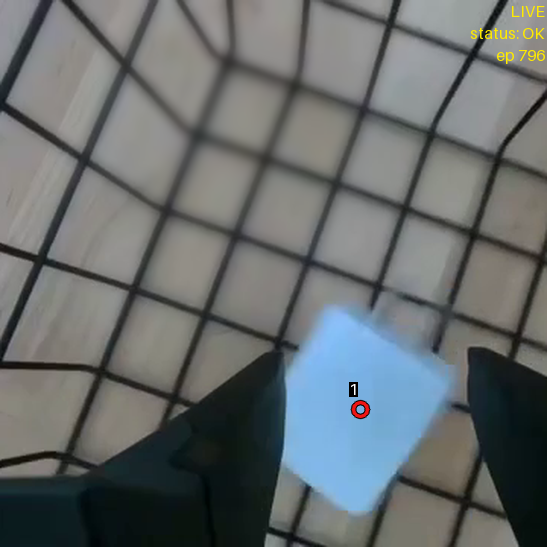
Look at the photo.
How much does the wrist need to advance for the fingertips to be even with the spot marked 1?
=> 1.8cm
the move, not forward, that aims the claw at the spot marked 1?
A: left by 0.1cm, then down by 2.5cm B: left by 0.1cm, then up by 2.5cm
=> A: left by 0.1cm, then down by 2.5cm
